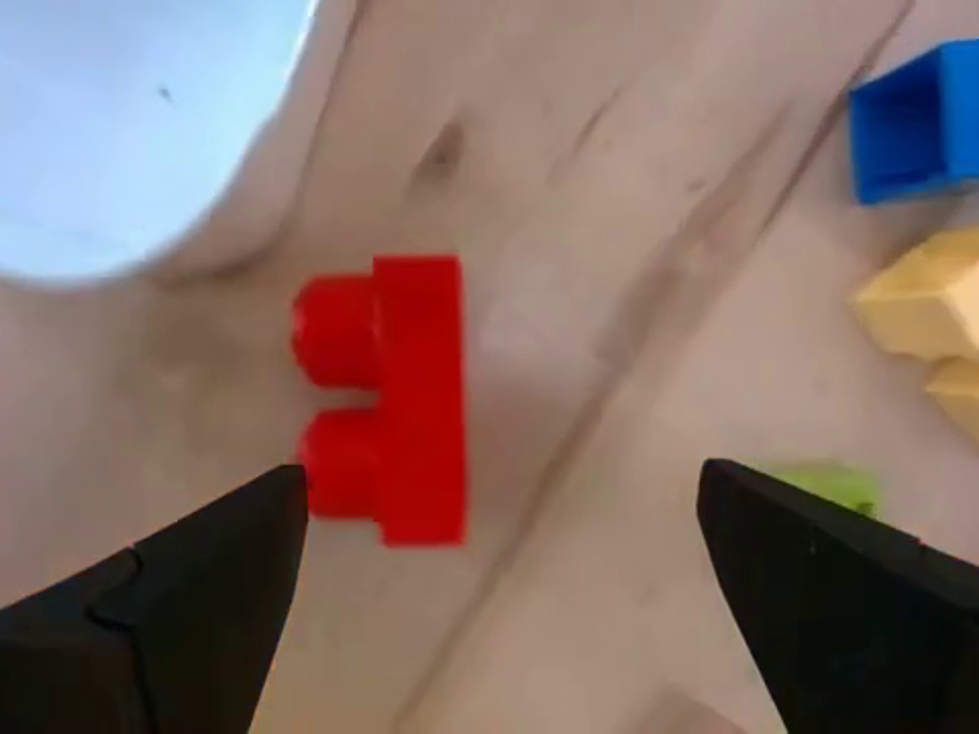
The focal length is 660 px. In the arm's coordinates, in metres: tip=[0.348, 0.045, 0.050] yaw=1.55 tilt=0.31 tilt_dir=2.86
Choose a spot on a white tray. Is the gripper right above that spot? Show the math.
White tray: pixel (29, 123)
Going straight down, the gripper lands at: (479, 455)
Offset right in the image ≈ -0.107 m
Offset up in the image ≈ 0.078 m
Image right, in the arm's axes = (cos(yaw), sin(yaw)) = (cos(1.55), sin(1.55)) = (0.021, 1.000)
Image up, in the arm's axes = (-sin(yaw), cos(yaw)) = (-1.000, 0.021)
Move = offset right × image right + offset up × image up = -0.107 × (0.021, 1.000) + 0.078 × (-1.000, 0.021) = (-0.080, -0.105) m
New position = tip + move = (0.348, 0.045) + (-0.080, -0.105) = (0.268, -0.060) m
Distance to move = √((-0.080)² + (-0.105)²) = 0.132 m
Lined up (within 0.02 m)? 0.132 ≥ 0.02, so no
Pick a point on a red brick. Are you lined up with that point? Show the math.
Red brick: pixel (388, 425)
Going straight down, the gripper lands at: (479, 455)
Offset right in the image ≈ -0.020 m
Offset up in the image ≈ 0.007 m
Image right, in the arm's axes = (cos(yaw), sin(yaw)) = (cos(1.55), sin(1.55)) = (0.021, 1.000)
Image up, in the arm's axes = (-sin(yaw), cos(yaw)) = (-1.000, 0.021)
Move = offset right × image right + offset up × image up = -0.020 × (0.021, 1.000) + 0.007 × (-1.000, 0.021) = (-0.007, -0.020) m
New position = tip + move = (0.348, 0.045) + (-0.007, -0.020) = (0.341, 0.025) m
Distance to move = √((-0.007)² + (-0.020)²) = 0.021 m
Lined up (within 0.02 m)? 0.021 ≥ 0.02, so no
